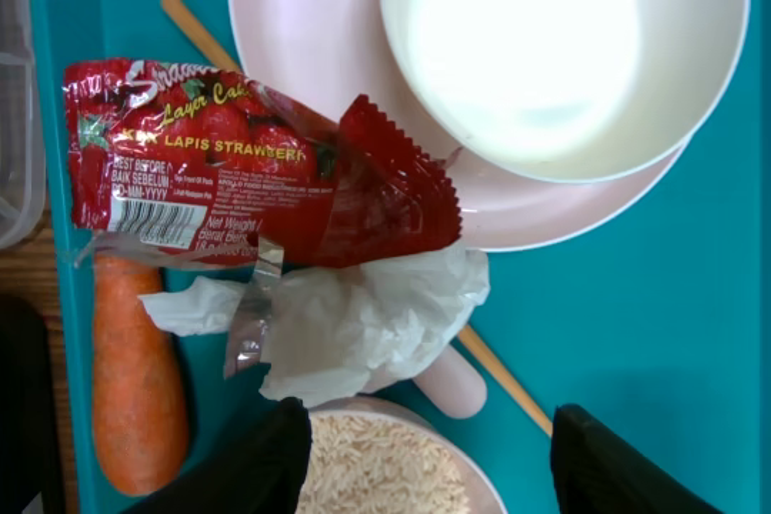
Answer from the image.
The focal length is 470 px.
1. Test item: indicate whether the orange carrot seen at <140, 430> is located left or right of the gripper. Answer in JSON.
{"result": "left"}
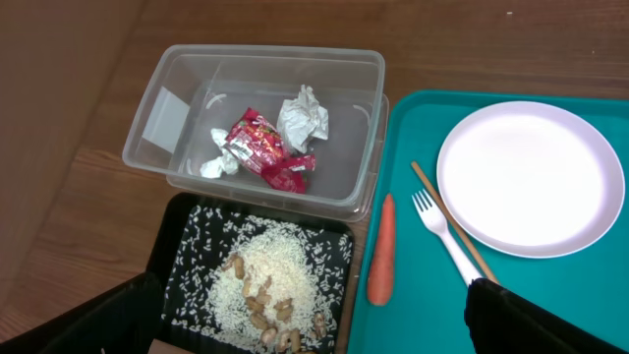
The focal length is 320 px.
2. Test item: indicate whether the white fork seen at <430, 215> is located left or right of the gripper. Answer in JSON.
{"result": "right"}
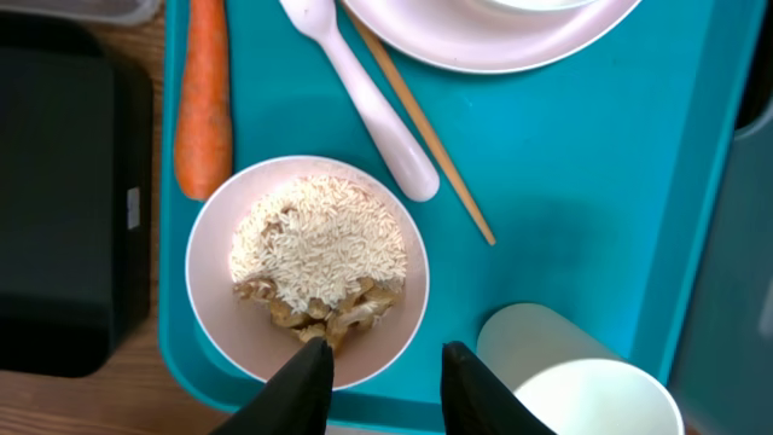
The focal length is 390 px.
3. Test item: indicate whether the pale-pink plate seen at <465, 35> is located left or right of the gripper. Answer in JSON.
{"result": "right"}
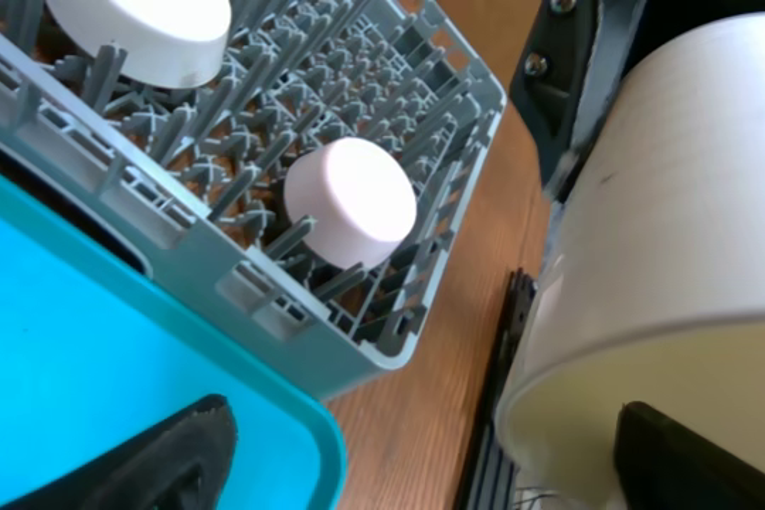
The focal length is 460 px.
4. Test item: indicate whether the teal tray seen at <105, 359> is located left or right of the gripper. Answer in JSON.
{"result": "left"}
